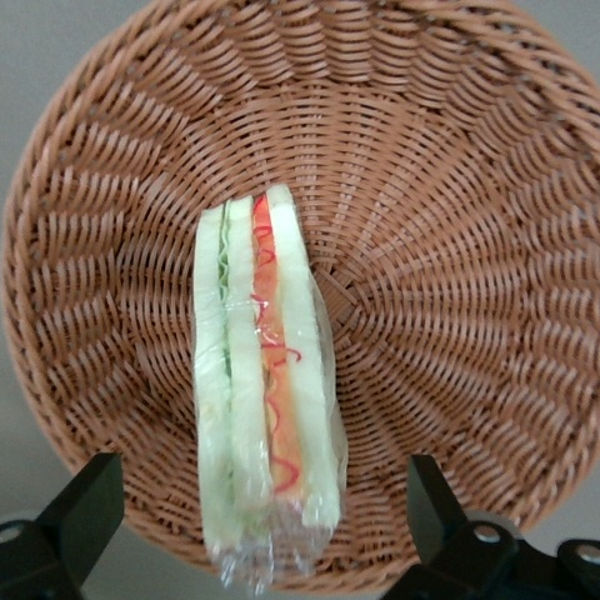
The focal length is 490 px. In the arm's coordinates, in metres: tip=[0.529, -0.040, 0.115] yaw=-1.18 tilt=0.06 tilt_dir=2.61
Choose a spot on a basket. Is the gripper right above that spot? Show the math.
Basket: at (489, 250)
Spot straight below the gripper: (269, 458)
Gap right in the picture ≈ 0.101 m
Gap up in the picture ≈ 0.061 m
Picture right, in the arm's axes = (cos(yaw), sin(yaw)) = (cos(-1.18), sin(-1.18)) = (0.381, -0.925)
Picture up, in the arm's axes = (-sin(yaw), cos(yaw)) = (0.925, 0.381)
Move = gap right × picture right + gap up × picture up = 0.101 × (0.381, -0.925) + 0.061 × (0.925, 0.381) = (0.095, -0.070) m
Target = tip + move = (0.529, -0.040) + (0.095, -0.070) = (0.624, -0.110) m
Length of the move = √(0.095² + (-0.070)²) = 0.118 m
Lined up (within 0.02 m)? 0.118 ≥ 0.02, so no
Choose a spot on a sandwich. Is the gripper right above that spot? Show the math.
Sandwich: at (265, 389)
Spot straight below the gripper: (269, 458)
Gap right in the picture ≈ -0.003 m
Gap up in the picture ≈ 0.019 m
Picture right, in the arm's axes = (cos(yaw), sin(yaw)) = (cos(-1.18), sin(-1.18)) = (0.381, -0.925)
Picture up, in the arm's axes = (-sin(yaw), cos(yaw)) = (0.925, 0.381)
Move = gap right × picture right + gap up × picture up = -0.003 × (0.381, -0.925) + 0.019 × (0.925, 0.381) = (0.016, 0.010) m
Target = tip + move = (0.529, -0.040) + (0.016, 0.010) = (0.545, -0.030) m
Length of the move = √(0.016² + 0.010²) = 0.019 m
Lined up (within 0.02 m)? 0.019 < 0.02, so yes
